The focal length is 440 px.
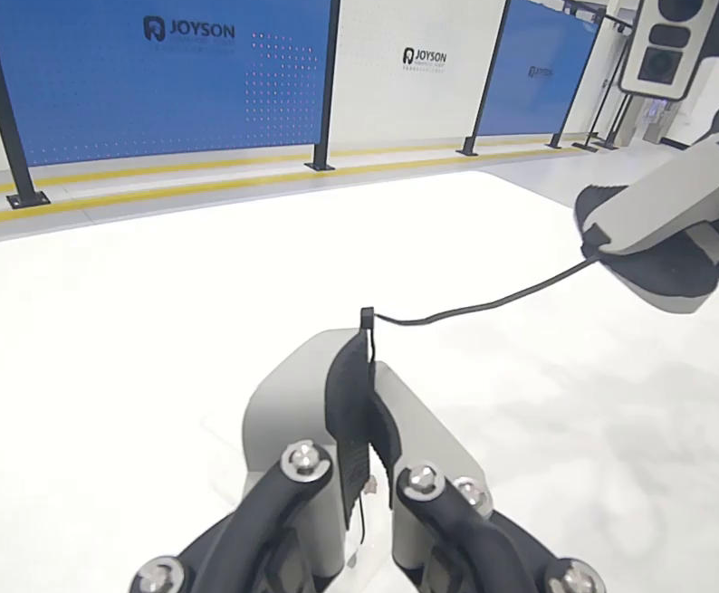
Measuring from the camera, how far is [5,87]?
5.445ft

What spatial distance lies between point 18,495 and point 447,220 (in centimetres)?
49.0

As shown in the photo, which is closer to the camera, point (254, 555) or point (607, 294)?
point (254, 555)

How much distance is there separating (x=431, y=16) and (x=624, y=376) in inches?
124.93

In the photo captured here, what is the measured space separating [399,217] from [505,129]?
146.06 inches

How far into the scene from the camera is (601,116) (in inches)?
171.75

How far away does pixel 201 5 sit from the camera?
202.7cm

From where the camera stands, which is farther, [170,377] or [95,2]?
[95,2]

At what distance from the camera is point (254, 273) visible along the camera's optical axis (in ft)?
1.259

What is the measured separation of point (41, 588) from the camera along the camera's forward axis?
0.483 feet

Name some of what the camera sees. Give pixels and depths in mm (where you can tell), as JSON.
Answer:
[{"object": "table", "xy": [43, 430], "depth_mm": 213}, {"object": "zip tie", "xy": [490, 304]}]

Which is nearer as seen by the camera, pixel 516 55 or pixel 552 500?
pixel 552 500

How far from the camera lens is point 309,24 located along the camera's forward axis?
2.408 meters

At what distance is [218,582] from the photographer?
0.062 metres

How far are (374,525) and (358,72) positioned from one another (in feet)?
9.779

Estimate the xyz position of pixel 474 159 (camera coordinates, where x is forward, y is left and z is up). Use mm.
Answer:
(3574, -896, 1060)

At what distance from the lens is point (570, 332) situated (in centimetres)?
36.5

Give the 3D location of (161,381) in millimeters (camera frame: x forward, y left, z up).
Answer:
(255, 120, -51)
